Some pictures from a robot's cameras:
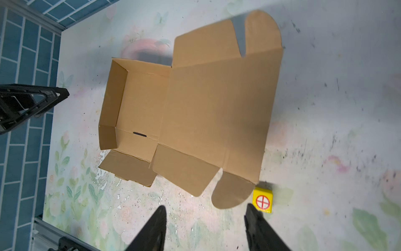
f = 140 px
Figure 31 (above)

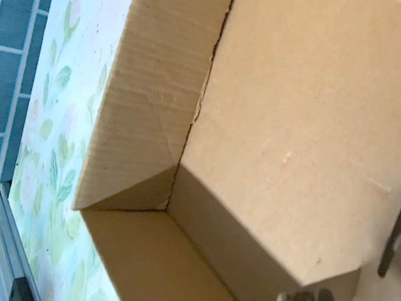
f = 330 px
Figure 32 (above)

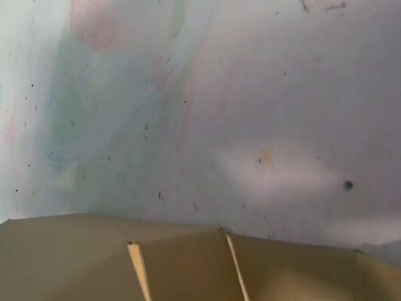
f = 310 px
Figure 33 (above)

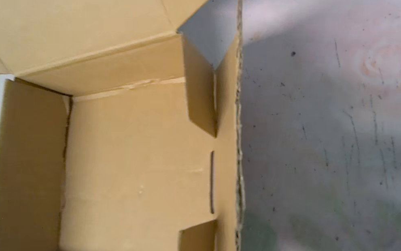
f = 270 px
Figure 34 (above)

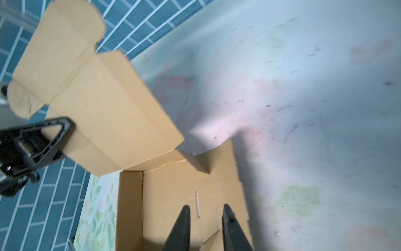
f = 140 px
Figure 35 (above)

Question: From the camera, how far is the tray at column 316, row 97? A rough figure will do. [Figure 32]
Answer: 141mm.

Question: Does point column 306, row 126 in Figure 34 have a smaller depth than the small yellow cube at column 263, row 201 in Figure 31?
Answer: Yes.

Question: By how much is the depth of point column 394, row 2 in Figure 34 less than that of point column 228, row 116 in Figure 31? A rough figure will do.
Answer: 50mm.

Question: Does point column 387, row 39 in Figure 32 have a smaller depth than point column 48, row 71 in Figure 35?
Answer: Yes.

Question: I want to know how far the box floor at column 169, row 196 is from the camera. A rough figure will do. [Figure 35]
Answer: 277mm.

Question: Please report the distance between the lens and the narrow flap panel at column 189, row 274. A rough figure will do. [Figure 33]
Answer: 110mm.

